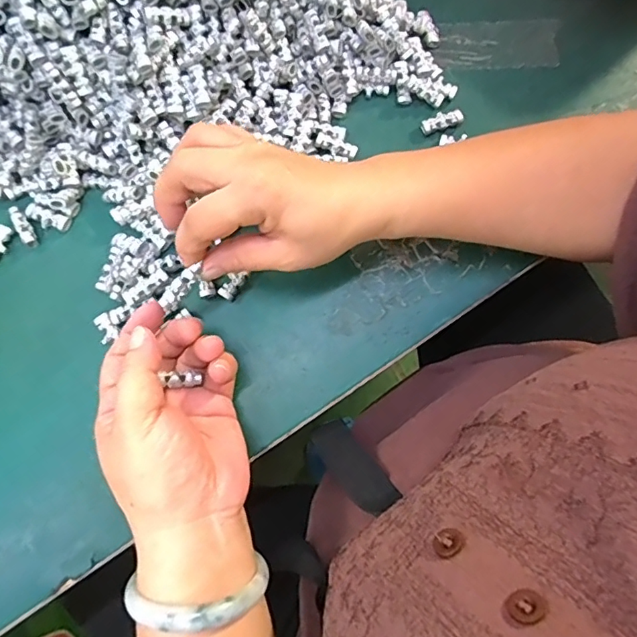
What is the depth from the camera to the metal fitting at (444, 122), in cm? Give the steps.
Edges: (420, 129), (462, 113)
True size across the view ≈ 3.3 cm
Apparent size = √((462 − 420)² + (129 − 113)²) = 45 px
Focal length ≈ 500 px
Distance from the camera = focal length × true size / apparent size = 500 × 3.3 / 45 = 36.7 cm
